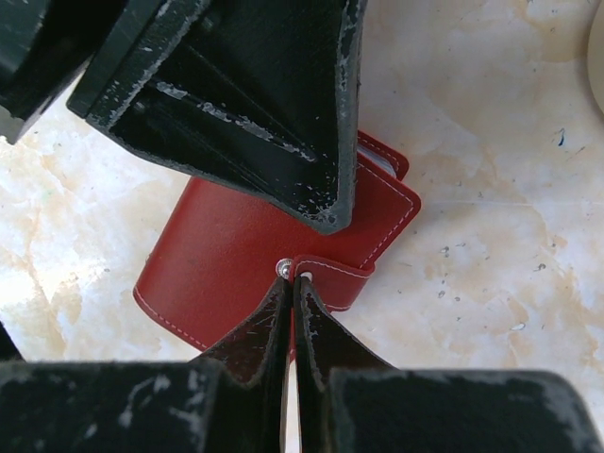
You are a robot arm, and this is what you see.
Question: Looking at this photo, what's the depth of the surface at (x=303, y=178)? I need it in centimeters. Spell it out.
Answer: twelve centimetres

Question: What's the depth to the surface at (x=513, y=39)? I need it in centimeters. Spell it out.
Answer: fifteen centimetres

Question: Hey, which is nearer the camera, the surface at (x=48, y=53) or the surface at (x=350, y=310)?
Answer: the surface at (x=48, y=53)

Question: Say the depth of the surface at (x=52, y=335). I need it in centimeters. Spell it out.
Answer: twenty-one centimetres

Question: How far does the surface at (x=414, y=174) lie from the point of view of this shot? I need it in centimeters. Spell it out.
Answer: sixteen centimetres

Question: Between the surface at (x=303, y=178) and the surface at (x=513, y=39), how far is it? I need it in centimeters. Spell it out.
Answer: ten centimetres

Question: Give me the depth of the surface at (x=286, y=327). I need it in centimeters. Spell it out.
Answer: ten centimetres

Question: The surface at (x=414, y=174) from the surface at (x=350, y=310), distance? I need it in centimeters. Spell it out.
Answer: seven centimetres

